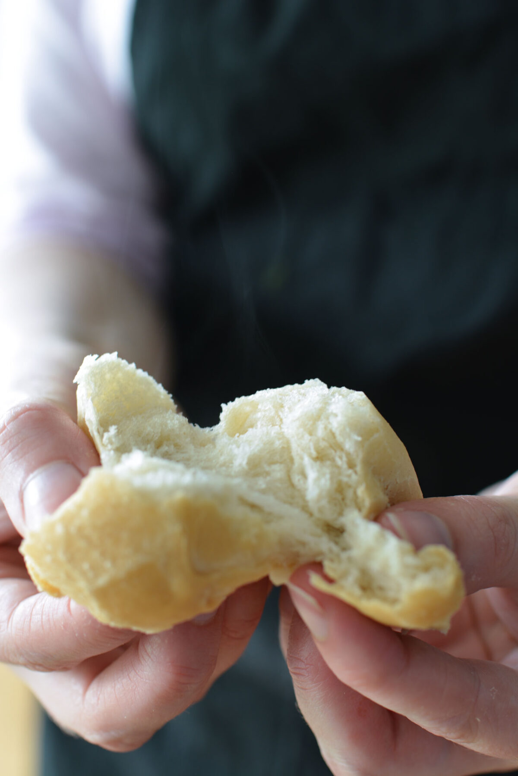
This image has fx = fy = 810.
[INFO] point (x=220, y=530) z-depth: 0.183 meters
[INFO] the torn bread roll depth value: 0.188 meters
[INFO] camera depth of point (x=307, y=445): 0.206 meters
